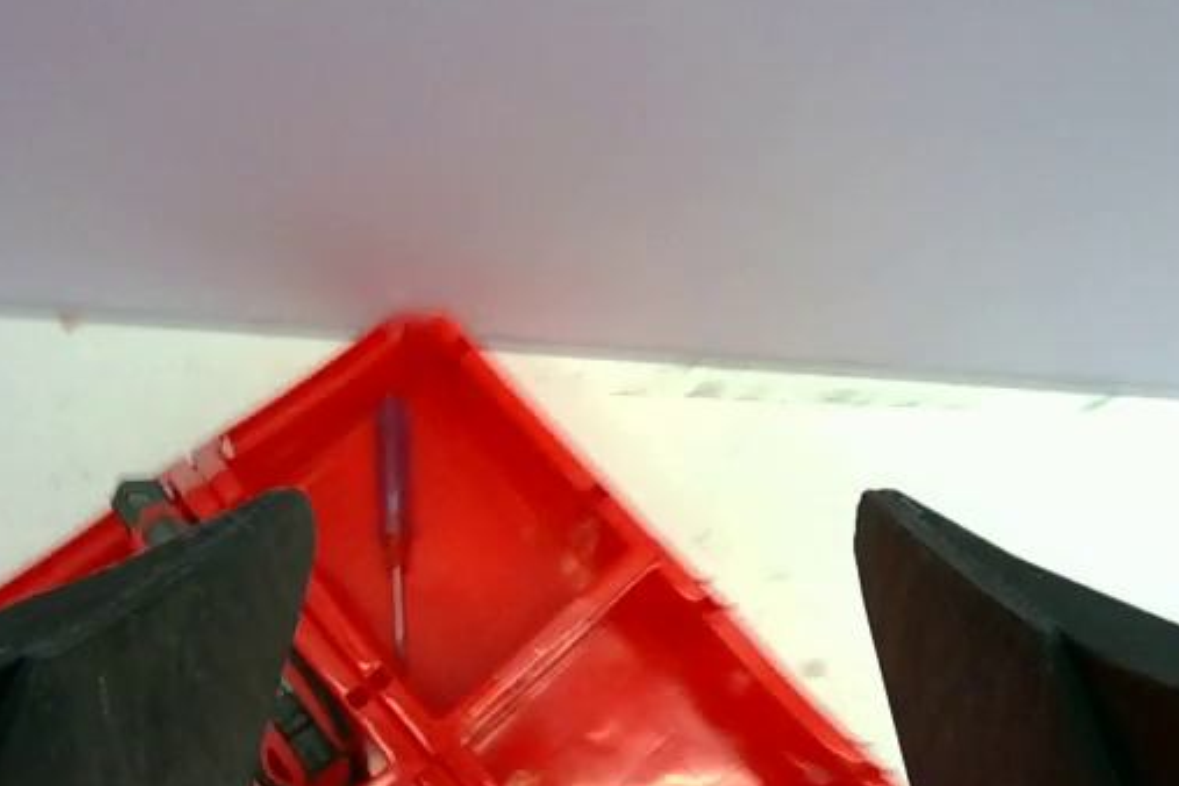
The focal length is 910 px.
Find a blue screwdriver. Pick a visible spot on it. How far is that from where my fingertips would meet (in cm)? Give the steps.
Where the fingertips would meet: at (579, 510), depth ≈ 14.9 cm
Blue screwdriver: at (394, 466), depth ≈ 42.6 cm
Ahead = object depth - fingertip depth = 42.6 - 14.9 = 27.7 cm
Right of the fingertips ≈ -9.8 cm
Down from the fingertips ≈ 1.0 cm
Distance = √(ahead² + right² + down²) = √(27.7² + (-9.8)² + 1.0²) = 29.4 cm
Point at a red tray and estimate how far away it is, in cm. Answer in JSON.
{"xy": [605, 780], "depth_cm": 39.4}
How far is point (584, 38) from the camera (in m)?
0.291
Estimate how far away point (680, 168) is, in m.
0.348
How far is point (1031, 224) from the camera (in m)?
0.375
